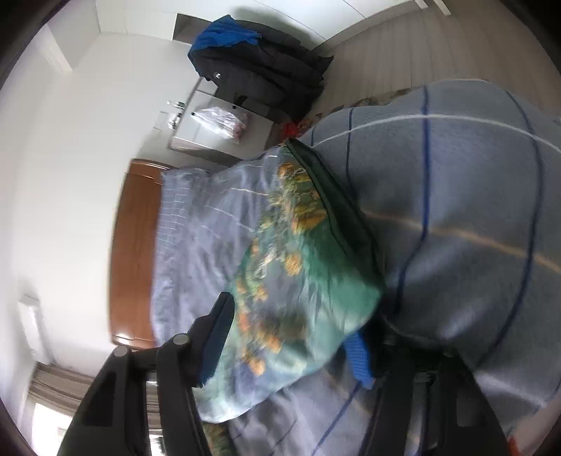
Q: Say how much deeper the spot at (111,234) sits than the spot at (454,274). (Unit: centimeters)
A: 145
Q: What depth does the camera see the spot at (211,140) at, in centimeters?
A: 138
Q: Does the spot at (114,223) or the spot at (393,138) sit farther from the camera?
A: spot at (114,223)
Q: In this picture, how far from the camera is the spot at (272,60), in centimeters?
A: 102
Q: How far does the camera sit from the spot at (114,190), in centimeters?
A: 145
